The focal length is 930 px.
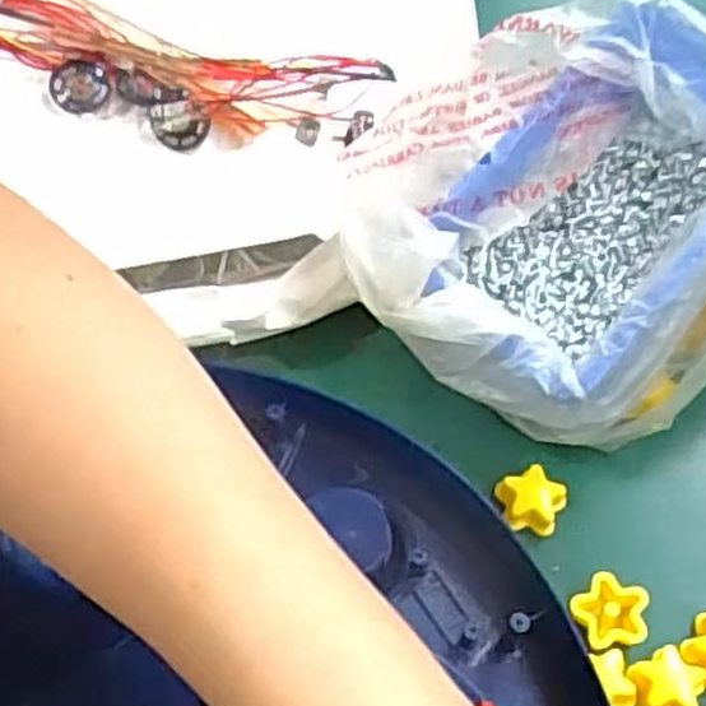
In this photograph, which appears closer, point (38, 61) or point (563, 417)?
point (563, 417)

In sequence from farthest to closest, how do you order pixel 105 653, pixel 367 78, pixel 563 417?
pixel 367 78 → pixel 563 417 → pixel 105 653

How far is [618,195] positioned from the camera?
38.3 cm

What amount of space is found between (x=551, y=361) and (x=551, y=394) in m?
0.013

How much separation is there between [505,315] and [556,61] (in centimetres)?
10.7

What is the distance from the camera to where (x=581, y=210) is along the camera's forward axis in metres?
0.382

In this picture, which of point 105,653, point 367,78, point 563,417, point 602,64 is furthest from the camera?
point 367,78

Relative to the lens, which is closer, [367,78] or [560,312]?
[560,312]

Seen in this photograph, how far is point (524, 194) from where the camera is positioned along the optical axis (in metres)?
0.375

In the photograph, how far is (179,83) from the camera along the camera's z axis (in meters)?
0.478

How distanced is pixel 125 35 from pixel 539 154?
24.6 cm

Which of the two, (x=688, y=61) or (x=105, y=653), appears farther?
(x=688, y=61)

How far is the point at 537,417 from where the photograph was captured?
1.114 ft

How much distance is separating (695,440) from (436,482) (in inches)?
4.72

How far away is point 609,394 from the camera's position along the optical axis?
32.9 cm

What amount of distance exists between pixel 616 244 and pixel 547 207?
0.106 feet

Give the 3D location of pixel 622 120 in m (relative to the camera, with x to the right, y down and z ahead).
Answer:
(0.111, -0.096, 0.384)

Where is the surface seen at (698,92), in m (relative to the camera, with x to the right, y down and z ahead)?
(0.135, -0.101, 0.360)

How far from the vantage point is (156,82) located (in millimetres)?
479

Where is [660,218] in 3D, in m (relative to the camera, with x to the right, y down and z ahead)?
(0.126, -0.055, 0.378)

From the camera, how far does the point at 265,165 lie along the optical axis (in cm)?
47.8

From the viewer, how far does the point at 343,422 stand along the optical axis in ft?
1.075

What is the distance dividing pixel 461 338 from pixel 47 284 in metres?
0.156
